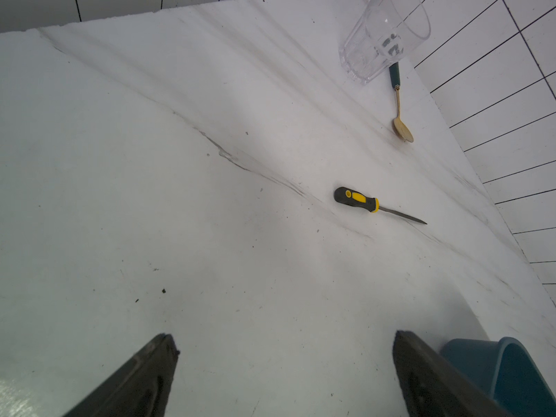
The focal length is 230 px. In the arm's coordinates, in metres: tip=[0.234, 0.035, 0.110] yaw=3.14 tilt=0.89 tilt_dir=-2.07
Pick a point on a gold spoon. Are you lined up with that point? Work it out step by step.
Gold spoon: pixel (403, 132)
Going straight down, the gripper lands at: (210, 314)
Gap right in the image ≈ 0.269 m
Gap up in the image ≈ 0.223 m
Image right, in the arm's axes = (cos(yaw), sin(yaw)) = (cos(3.14), sin(3.14)) = (-1.000, 0.002)
Image up, in the arm's axes = (-sin(yaw), cos(yaw)) = (-0.002, -1.000)
Move = gap right * image right + gap up * image up = 0.269 * (-1.000, 0.002) + 0.223 * (-0.002, -1.000) = (-0.269, -0.222) m
Goal = tip + move = (0.234, 0.035) + (-0.269, -0.222) = (-0.035, -0.187) m
Length of the move = sqrt((-0.269)^2 + (-0.222)^2) = 0.349 m
Lined up (within 0.02 m)? 0.349 >= 0.02, so no
